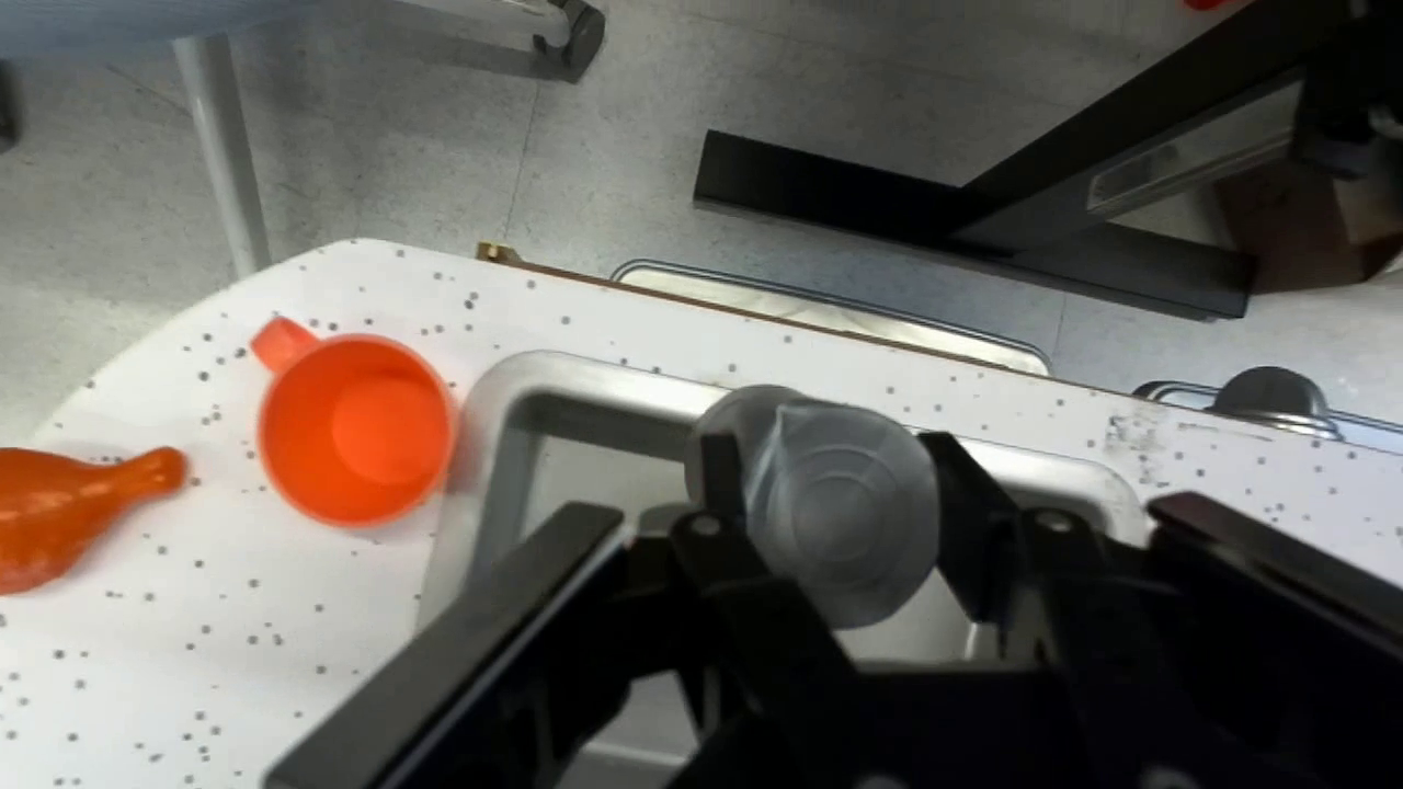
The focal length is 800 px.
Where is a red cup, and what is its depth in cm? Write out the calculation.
Location: (357, 403)
Endpoints: (327, 523), (364, 334)
Size in the image = √((364 - 327)² + (523 - 334)²) = 193 px
Real size ≈ 5.8 cm
Depth = focal length · real size / size in the image = 800 · 5.8 / 193 = 24.0 cm
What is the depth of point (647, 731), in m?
0.34
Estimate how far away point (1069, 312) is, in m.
0.88
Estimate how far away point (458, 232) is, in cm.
82.8
